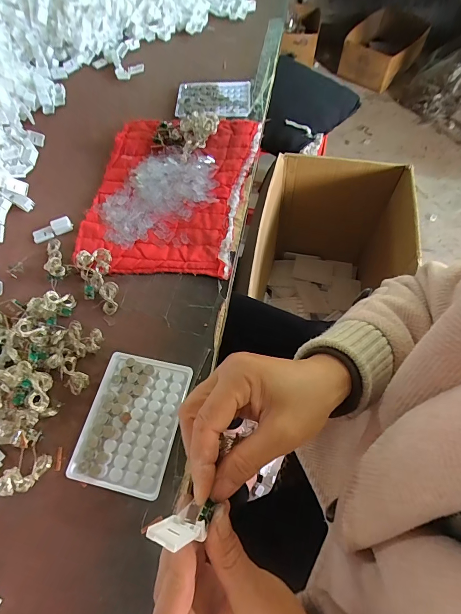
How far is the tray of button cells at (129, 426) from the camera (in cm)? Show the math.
Opposite edges: (148, 358), (110, 490)
Real size ≈ 14.3 cm
Size in the image = √((148 - 110)² + (490 - 358)²) = 137 px
Focal length ≈ 330 px
Depth = focal length · real size / size in the image = 330 · 14.3 / 137 = 34.4 cm
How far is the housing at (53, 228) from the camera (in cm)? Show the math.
Opposite edges: (32, 238), (72, 222)
Real size ≈ 6.0 cm
Size in the image = √((72 - 32)² + (238 - 222)²) = 43 px
Depth = focal length · real size / size in the image = 330 · 6.0 / 43 = 46.0 cm
